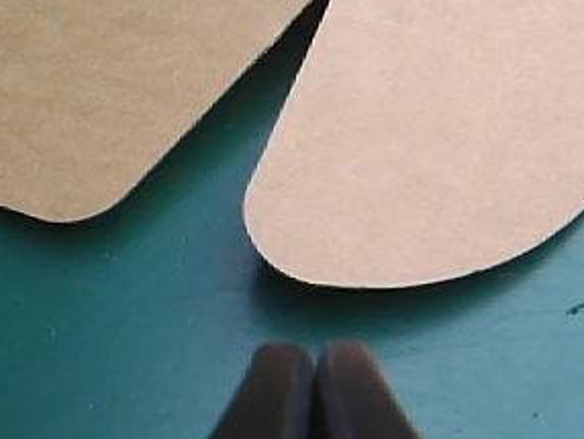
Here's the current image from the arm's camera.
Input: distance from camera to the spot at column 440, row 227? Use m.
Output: approximately 0.279m
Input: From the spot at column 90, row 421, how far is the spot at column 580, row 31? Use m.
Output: approximately 0.188m
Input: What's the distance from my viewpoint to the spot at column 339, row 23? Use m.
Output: approximately 0.317m
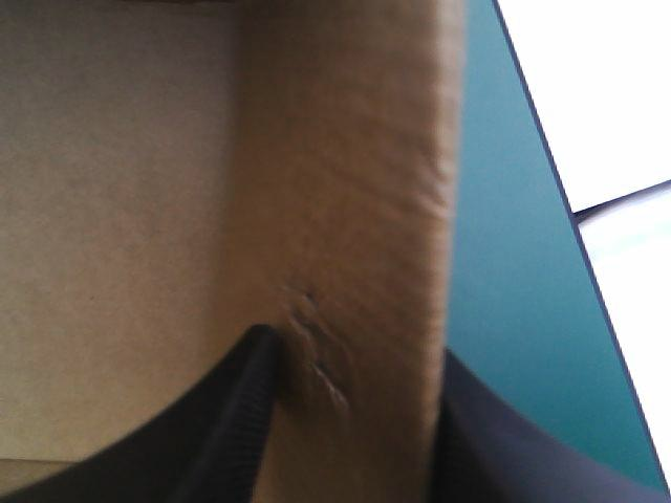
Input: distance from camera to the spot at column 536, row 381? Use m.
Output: approximately 0.224m
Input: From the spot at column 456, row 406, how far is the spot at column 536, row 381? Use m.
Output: approximately 0.158m
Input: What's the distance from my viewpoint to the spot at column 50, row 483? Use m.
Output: approximately 0.061m
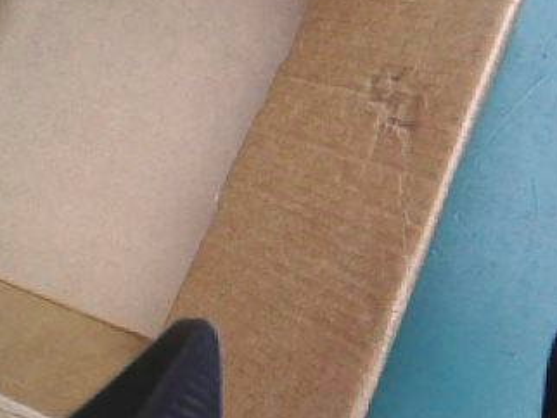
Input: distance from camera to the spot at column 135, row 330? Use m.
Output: approximately 0.353m
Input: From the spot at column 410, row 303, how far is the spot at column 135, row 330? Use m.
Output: approximately 0.110m
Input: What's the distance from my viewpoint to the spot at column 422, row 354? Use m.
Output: approximately 0.337m
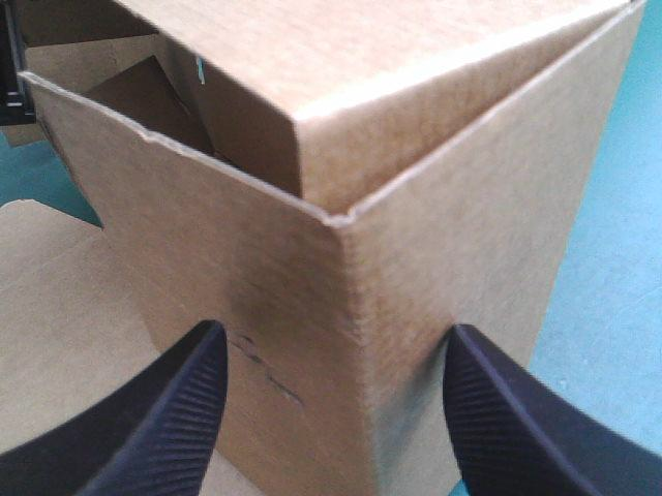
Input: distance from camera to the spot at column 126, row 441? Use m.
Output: approximately 0.071m
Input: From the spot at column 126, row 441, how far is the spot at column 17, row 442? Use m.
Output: approximately 0.263m
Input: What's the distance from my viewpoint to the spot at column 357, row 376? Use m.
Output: approximately 0.101m
